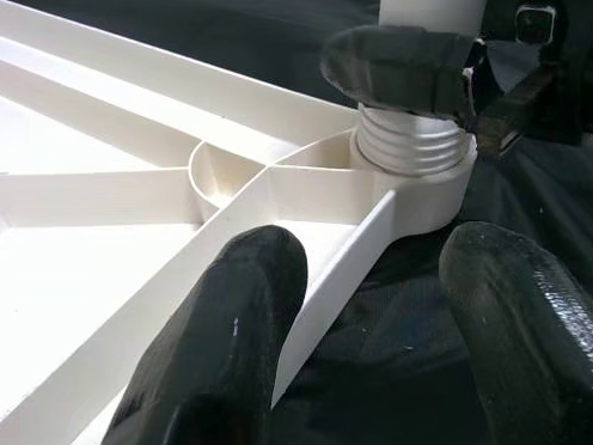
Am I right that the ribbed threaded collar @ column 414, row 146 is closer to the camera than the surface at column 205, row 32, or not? yes
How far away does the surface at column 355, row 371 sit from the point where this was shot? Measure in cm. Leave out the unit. 17.9
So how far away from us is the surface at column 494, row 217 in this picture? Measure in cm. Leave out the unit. 23.2
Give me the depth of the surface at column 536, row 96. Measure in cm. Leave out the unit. 14.2
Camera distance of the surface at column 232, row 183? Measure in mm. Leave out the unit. 230
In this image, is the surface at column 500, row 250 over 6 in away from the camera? no
